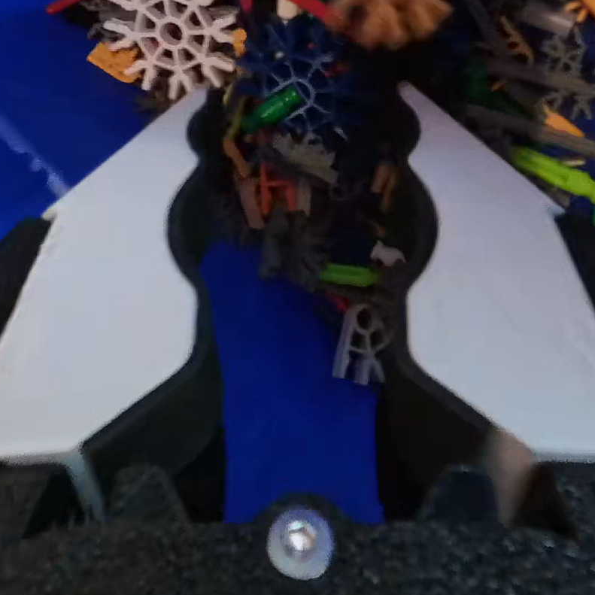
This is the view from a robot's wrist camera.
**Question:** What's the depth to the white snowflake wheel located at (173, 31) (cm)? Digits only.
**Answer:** 15.9

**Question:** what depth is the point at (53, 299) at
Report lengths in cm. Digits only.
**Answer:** 8.2

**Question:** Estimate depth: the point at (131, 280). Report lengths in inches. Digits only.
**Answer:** 3.3

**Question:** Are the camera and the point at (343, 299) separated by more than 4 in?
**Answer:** yes

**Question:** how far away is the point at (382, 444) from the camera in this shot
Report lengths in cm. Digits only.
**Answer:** 19.3

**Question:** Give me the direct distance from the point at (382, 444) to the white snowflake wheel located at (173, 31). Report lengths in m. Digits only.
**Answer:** 0.135

